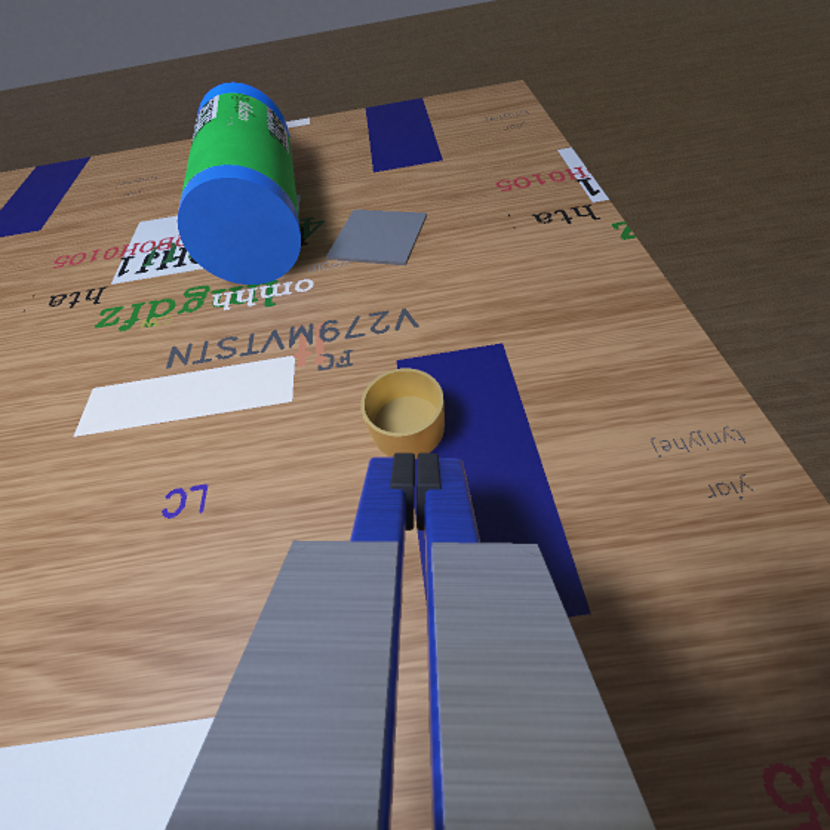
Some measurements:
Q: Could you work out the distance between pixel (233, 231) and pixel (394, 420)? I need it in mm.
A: 156
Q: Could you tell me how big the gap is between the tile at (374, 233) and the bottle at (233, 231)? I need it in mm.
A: 20
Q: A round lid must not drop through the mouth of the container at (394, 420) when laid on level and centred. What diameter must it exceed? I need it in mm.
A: 34
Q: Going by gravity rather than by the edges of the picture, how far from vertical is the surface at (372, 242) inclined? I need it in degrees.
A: 90
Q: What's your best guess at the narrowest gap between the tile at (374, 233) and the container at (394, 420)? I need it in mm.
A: 108
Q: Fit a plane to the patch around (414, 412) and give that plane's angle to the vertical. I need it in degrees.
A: 90
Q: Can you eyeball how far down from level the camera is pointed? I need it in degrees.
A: 56
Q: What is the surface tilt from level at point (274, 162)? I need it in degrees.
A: 57
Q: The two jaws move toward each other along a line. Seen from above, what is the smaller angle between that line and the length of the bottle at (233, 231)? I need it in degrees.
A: 77
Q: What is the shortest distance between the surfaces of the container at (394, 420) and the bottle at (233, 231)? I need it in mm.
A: 126
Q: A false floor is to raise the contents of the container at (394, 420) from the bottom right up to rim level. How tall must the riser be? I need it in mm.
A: 19
